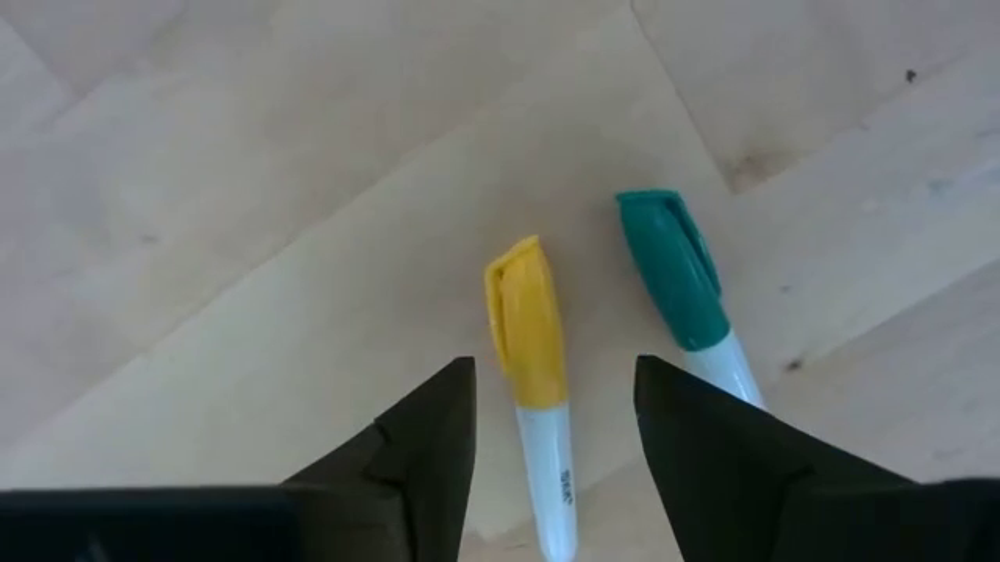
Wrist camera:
- If the yellow cap at <532, 389> is dragged toward the teal-green cap at <685, 297>, which side of the yellow cap at <532, 389> trails, right or left? Return JSON.
- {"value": "left"}
- Trimming the image from the top edge downward, which of the teal-green cap at <685, 297> or the yellow cap at <532, 389> stays visible longer? Return JSON.
- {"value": "the yellow cap"}
- Sweeping your eyes across the image from left to right, which do you reach first, the teal-green cap at <685, 297> or the yellow cap at <532, 389>? Return JSON.
- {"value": "the yellow cap"}
